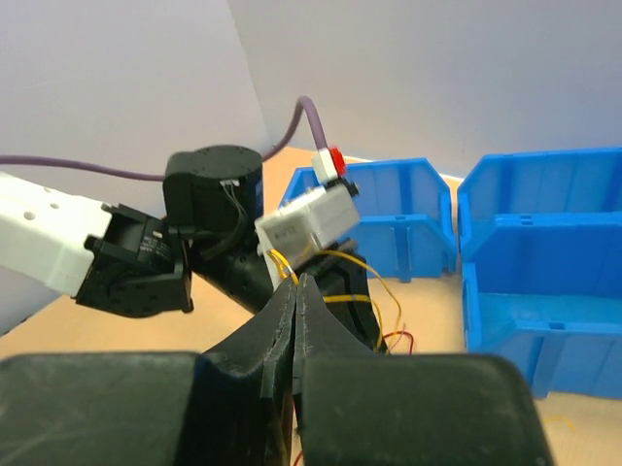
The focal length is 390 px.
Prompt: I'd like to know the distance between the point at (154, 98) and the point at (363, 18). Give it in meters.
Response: 0.427 m.

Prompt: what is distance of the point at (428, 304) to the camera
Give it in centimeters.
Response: 49.6 cm.

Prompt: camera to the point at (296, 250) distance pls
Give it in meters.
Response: 0.221 m.

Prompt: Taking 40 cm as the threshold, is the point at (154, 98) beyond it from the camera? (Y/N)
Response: Y.

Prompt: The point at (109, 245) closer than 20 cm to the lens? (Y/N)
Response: N.

